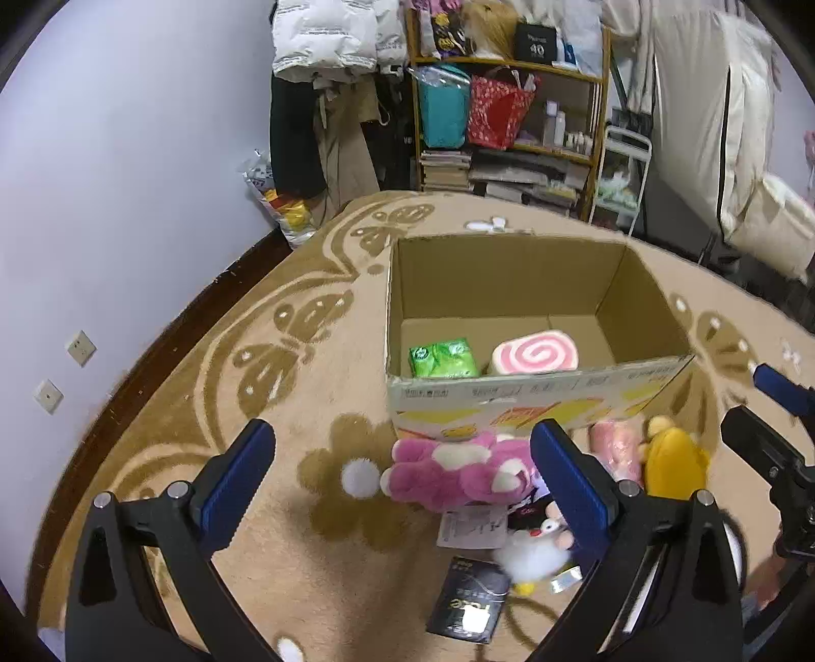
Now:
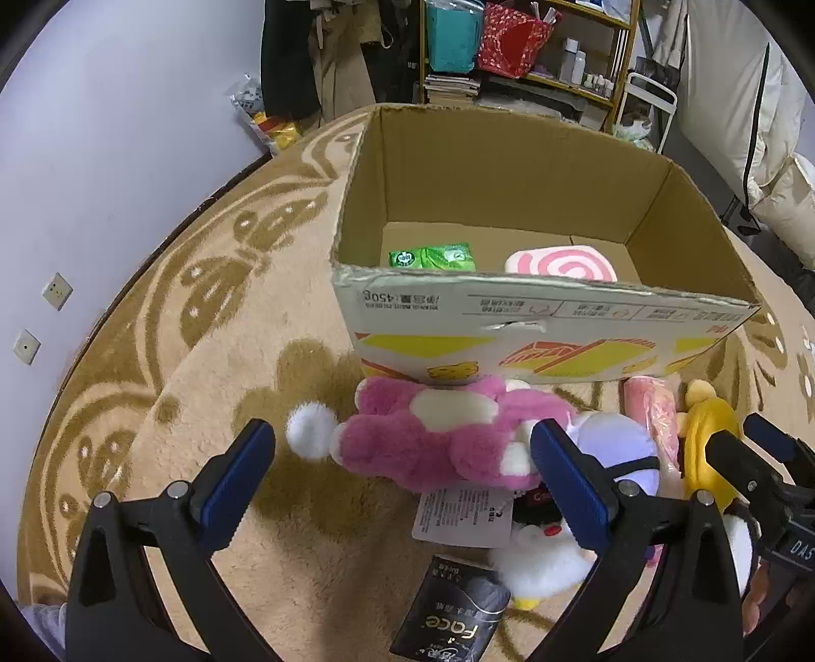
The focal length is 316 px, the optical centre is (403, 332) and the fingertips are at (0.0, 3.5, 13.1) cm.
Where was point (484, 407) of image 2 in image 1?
[481, 452]
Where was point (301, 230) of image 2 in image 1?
[336, 325]
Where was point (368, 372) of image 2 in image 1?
[401, 435]
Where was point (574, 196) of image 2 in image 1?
[546, 288]
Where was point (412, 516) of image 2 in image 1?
[436, 531]
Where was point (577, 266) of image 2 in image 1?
[545, 348]
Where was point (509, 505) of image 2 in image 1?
[504, 519]
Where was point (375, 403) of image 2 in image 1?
[407, 455]
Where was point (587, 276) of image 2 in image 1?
[551, 357]
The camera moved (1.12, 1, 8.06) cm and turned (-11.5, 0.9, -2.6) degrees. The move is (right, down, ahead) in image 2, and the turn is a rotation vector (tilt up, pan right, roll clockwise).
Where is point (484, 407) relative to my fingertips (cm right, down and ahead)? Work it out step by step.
Same point in image 1: (481, 452)
Lens distortion: too large to triangulate
Depth ≈ 14.4 cm
Right of the camera ≈ 3.9 cm
Down from the camera ≈ 3.6 cm
Offset = (right, down, depth) - fingertips = (3.9, 3.6, 14.4) - (0.0, 3.5, 13.1) = (3.9, 0.1, 1.3) cm
Is that point where the fingertips would close? maybe
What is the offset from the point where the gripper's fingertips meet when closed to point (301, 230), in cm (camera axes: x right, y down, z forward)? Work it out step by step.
Same point in image 1: (336, 325)
Lens distortion: too large to triangulate
Depth ≈ 26.2 cm
Right of the camera ≈ -9.1 cm
Down from the camera ≈ -9.1 cm
Offset = (right, down, depth) - fingertips = (-9.1, -9.1, 26.2) - (0.0, 3.5, 13.1) = (-9.1, -12.6, 13.1) cm
Is that point where the fingertips would close? no
